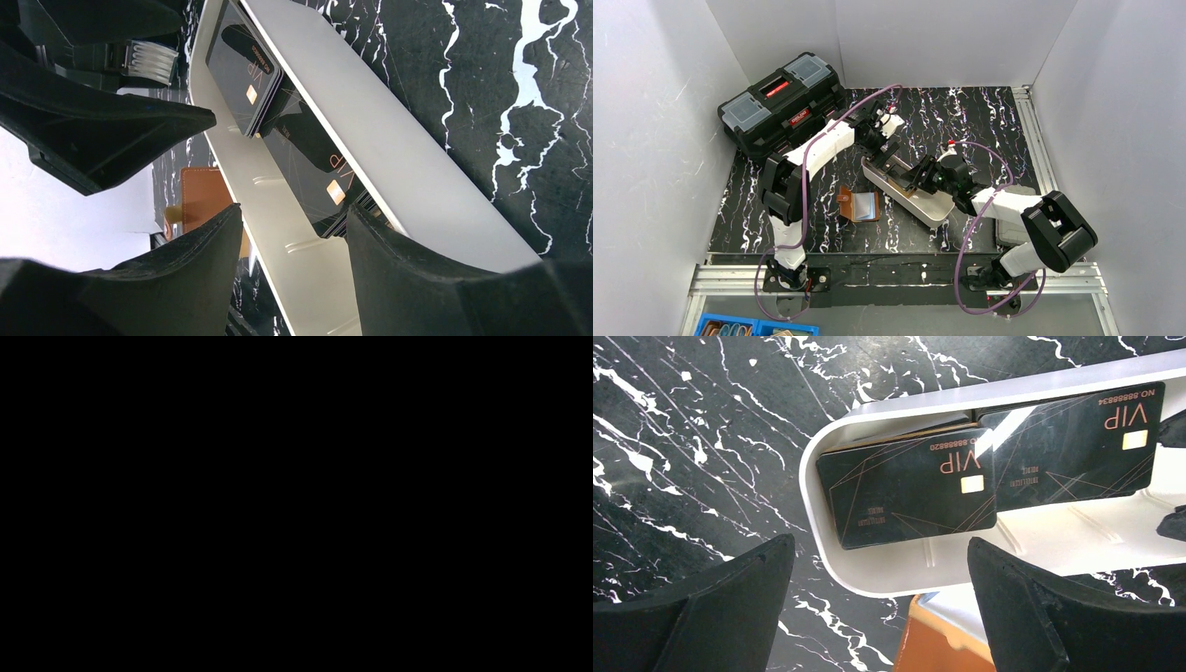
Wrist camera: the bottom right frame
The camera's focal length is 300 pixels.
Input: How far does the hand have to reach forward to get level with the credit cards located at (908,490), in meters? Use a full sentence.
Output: The along-axis distance from the fingertips to the credit cards located at (908,490) works out to 0.024 m.
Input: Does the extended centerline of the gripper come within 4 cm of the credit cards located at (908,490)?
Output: Yep
